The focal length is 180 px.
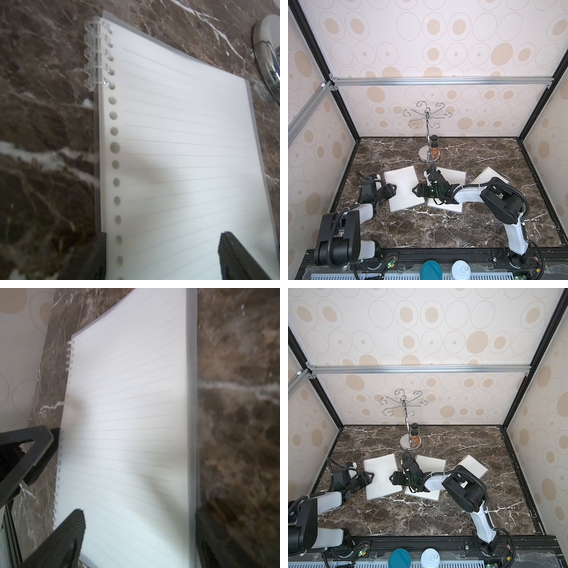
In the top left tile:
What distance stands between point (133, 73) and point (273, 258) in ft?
0.734

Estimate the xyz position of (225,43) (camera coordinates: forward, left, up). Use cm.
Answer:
(21.6, -10.8, 11.3)

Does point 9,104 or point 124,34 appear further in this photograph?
point 124,34

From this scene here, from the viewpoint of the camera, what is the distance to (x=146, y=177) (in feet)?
0.420

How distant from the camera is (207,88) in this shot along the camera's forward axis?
0.180 metres

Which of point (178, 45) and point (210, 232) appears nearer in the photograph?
point (210, 232)

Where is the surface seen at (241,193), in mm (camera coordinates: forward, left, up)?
(171, -102, -51)

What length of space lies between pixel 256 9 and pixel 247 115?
0.682 ft

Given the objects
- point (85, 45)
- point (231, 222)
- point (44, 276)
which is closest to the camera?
point (44, 276)

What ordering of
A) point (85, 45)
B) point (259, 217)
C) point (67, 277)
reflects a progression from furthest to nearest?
1. point (259, 217)
2. point (85, 45)
3. point (67, 277)

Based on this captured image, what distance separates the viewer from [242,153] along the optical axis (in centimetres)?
18.6

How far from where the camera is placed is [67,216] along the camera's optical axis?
10.6 centimetres

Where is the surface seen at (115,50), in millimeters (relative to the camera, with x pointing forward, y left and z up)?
(139, 18, 63)

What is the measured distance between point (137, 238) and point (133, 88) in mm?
98

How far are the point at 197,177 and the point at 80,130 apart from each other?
0.097 metres

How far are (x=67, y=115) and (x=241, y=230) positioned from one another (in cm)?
17.4

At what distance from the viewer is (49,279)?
97mm

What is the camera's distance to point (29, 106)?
0.109m

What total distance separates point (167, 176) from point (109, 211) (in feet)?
0.155

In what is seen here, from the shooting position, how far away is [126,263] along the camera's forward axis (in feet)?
0.365

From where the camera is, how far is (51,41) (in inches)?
4.80

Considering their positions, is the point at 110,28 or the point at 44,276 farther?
the point at 110,28

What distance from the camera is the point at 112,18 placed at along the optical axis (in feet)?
0.478
